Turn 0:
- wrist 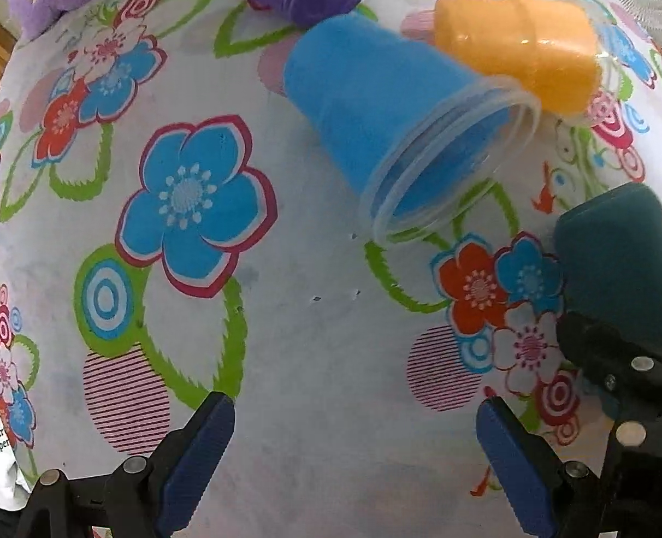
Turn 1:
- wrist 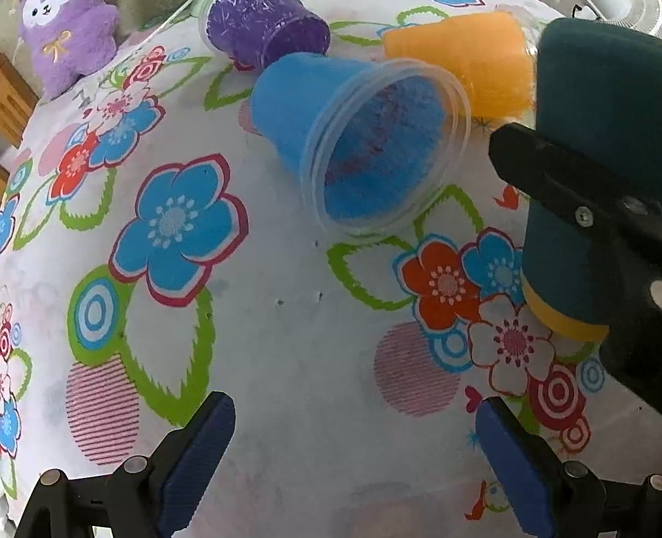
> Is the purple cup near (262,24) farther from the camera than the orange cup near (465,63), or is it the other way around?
the purple cup
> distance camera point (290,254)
approximately 6.1 inches
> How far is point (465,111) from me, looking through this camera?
approximately 4.9 inches
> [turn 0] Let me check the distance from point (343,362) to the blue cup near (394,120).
approximately 3.9 inches
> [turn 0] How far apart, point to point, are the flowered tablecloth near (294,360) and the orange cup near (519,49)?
approximately 6.8 inches
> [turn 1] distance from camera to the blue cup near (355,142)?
approximately 6.4 inches
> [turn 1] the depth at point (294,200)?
approximately 6.6 inches
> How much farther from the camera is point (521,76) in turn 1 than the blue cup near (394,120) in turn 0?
1.8 inches
